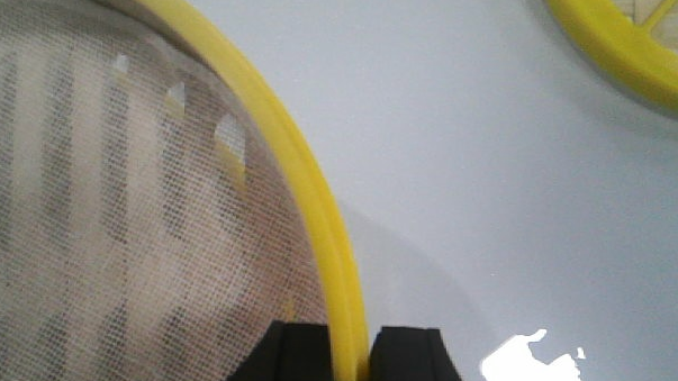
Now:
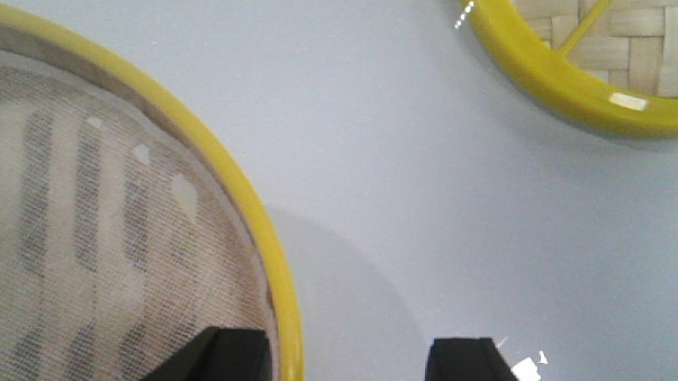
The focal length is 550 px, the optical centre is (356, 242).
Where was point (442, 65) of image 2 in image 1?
[511, 42]
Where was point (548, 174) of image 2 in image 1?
[625, 161]
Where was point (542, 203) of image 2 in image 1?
[618, 193]
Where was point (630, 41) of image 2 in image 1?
out of view
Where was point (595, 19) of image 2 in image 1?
out of view
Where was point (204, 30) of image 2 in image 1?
out of view
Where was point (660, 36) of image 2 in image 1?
out of view
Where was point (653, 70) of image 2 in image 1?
out of view
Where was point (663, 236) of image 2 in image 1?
out of view
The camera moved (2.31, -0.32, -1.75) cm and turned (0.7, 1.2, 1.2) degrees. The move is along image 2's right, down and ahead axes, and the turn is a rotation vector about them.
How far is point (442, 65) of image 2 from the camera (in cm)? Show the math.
Same point in image 1: (511, 42)
Lens distortion: small
With the camera's turn undone = (511, 42) rotated by (-0.7, -1.2, -1.2) degrees = (494, 48)
Shift in x = 494 - 442 = 52 px
Pixels from centre = 494 - 356 = 138 px
Depth = (focal length · move right - pixels from centre · move ahead) / shift = (550 · 2.31 - 138 · (-1.75)) / 52 = (1270.5 - (-241.5)) / 52 = 1512 / 52 = 29.1 cm
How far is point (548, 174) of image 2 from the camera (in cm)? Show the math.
Same point in image 1: (625, 161)
Lens distortion: small
With the camera's turn undone = (625, 161) rotated by (-0.7, -1.2, -1.2) degrees = (609, 163)
Shift in x = 609 - 548 = 61 px
Pixels from centre = 609 - 356 = 253 px
Depth = (focal length · move right - pixels from centre · move ahead) / shift = (550 · 2.31 - 253 · (-1.75)) / 61 = (1270.5 - (-442.75)) / 61 = 1713.25 / 61 = 28.1 cm
